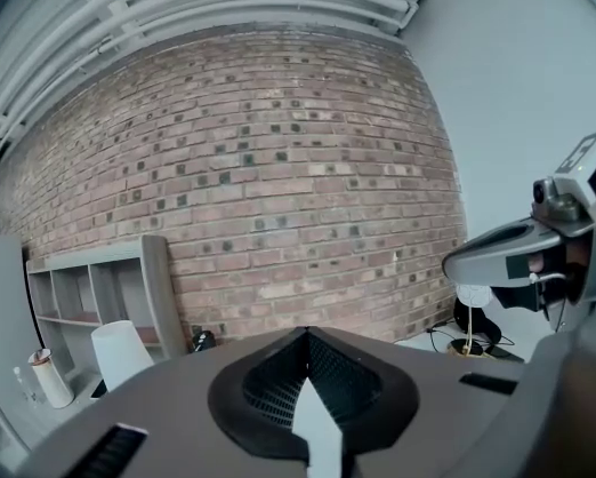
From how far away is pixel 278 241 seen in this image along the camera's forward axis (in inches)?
22.81

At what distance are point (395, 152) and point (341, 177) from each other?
30.2cm

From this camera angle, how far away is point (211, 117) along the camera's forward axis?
56.1 cm

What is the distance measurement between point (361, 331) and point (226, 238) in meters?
0.62

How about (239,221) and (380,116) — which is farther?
(380,116)

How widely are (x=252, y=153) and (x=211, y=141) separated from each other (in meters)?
0.17

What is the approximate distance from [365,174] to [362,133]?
0.19 meters

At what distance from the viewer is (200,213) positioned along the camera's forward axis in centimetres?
55.2

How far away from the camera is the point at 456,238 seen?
2.241 feet

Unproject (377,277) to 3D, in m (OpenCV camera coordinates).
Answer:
(0.308, 0.148, 0.621)

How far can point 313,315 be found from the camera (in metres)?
0.59

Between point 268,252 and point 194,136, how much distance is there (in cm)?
52.2

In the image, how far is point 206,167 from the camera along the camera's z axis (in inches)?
21.93

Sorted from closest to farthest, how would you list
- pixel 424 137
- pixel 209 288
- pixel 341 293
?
pixel 209 288
pixel 341 293
pixel 424 137

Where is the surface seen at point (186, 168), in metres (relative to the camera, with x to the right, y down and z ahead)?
(-0.403, -0.256, 0.549)

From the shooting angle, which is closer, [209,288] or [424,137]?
[209,288]

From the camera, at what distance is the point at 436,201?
0.67 metres

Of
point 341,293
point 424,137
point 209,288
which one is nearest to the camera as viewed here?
point 209,288

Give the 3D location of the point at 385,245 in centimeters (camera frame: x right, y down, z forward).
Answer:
(34.2, 2.3, 62.7)

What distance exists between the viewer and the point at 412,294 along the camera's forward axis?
640 millimetres

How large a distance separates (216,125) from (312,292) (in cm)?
71.8

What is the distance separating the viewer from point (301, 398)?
43.7 centimetres
